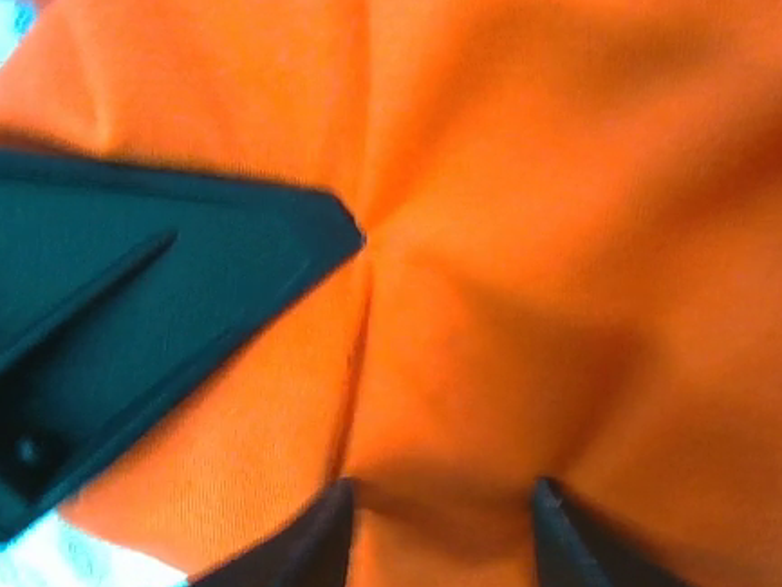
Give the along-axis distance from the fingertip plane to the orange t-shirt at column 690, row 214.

Around 14mm

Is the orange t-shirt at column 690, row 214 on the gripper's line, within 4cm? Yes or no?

No

